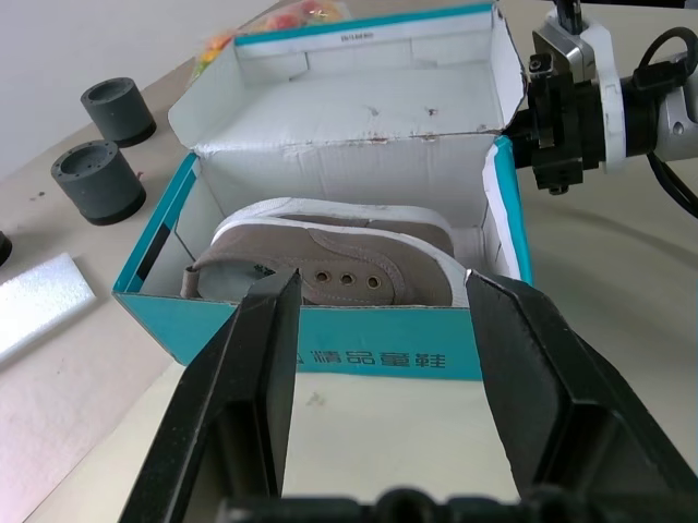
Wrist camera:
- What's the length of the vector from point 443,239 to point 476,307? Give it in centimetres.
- Approx. 15.9 cm.
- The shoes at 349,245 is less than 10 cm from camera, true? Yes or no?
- No.
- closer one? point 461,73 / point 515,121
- Point 515,121.
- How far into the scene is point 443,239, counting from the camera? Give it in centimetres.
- Approx. 25.2 cm.
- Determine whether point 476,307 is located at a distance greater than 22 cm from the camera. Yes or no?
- No.
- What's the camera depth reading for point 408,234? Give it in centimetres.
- Approx. 25.0 cm.
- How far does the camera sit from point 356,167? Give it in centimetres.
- Approx. 29.6 cm.
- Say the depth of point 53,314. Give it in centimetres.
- Approx. 34.7 cm.
